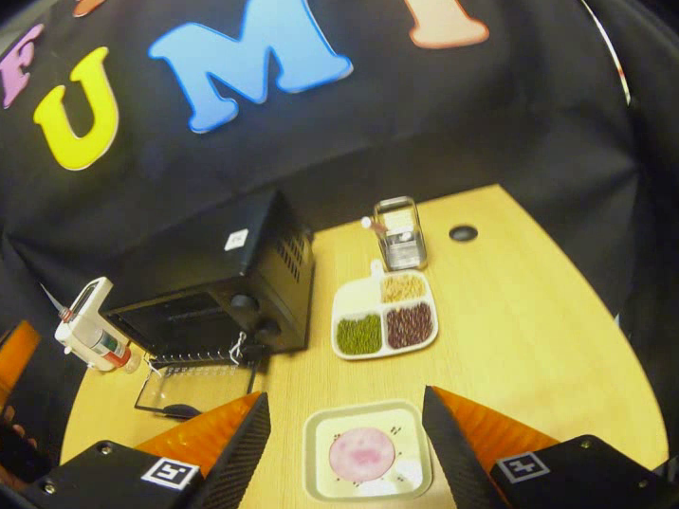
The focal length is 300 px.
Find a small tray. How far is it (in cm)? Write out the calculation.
Location: (360, 302)
Opposite edges: (331, 315), (433, 300)
Span in pixels = √((433 − 331)² + (315 − 300)²) = 103 px
True span ≈ 16.1 cm
Depth = focal length × true span ÷ span in pixels = 300 × 16.1 ÷ 103 = 46.9 cm
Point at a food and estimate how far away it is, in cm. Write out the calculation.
Location: (411, 324)
Opposite edges: (387, 331), (432, 320)
Span in pixels = √((432 − 387)² + (331 − 320)²) = 46 px
True span ≈ 6.8 cm
Depth = focal length × true span ÷ span in pixels = 300 × 6.8 ÷ 46 = 44.3 cm
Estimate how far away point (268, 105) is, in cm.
45.8
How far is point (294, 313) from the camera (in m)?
0.434
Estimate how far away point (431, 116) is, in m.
0.470
